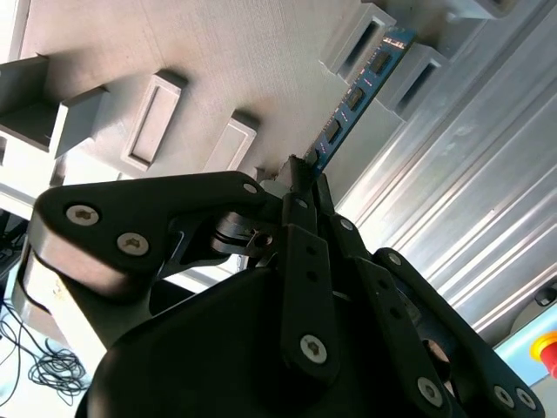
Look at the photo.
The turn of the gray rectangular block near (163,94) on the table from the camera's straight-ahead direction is 31°.
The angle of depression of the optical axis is 59°.
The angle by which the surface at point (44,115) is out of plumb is 4°.
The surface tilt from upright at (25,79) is 4°.
